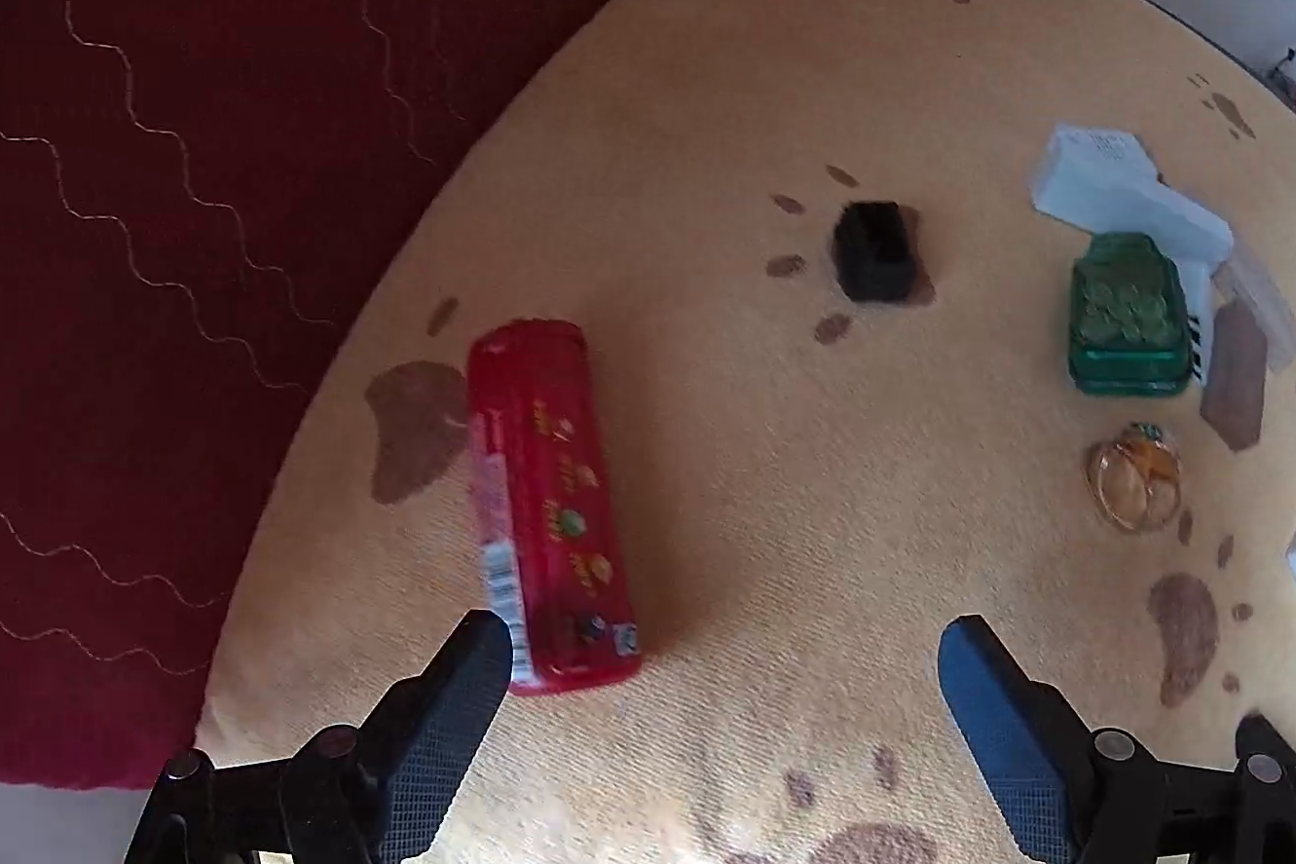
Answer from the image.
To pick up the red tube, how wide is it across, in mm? 35 mm.
